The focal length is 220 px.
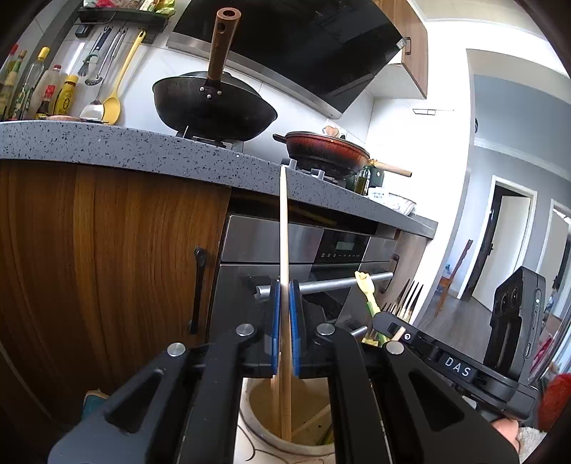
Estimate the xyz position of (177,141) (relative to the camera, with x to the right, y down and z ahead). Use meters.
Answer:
(-0.114, -0.100, 0.204)

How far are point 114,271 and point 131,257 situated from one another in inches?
1.33

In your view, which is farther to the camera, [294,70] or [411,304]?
[294,70]

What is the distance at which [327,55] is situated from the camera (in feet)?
2.307

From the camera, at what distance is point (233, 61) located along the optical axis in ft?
2.081

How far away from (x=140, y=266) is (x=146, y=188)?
0.102 metres

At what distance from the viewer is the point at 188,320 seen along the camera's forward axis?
12.35 inches

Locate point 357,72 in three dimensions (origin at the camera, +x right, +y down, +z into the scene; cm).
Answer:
(35.7, -77.0, 79.2)

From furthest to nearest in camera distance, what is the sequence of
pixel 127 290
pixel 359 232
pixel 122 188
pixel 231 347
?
pixel 359 232, pixel 127 290, pixel 122 188, pixel 231 347

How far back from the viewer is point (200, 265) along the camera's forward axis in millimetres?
280

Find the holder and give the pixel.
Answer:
(257,421)

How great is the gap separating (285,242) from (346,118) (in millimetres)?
1228

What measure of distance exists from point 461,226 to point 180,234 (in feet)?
11.589

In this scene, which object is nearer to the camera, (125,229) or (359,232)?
(125,229)

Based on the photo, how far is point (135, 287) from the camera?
0.248 meters

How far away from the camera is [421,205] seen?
3.183 ft

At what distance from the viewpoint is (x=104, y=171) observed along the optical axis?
0.602 feet

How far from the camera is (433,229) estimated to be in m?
0.891
